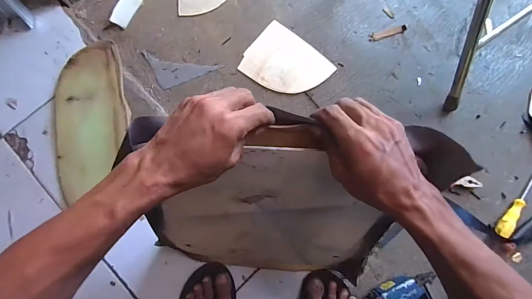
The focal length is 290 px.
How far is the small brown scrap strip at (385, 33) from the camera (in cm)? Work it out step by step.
Edge pixels: (369, 39), (407, 27)
Physical size ≈ 10.0 cm
Apparent size = √((407 − 369)² + (39 − 27)²) = 40 px
Depth = focal length × physical size / apparent size = 290 × 10.0 / 40 = 72.5 cm
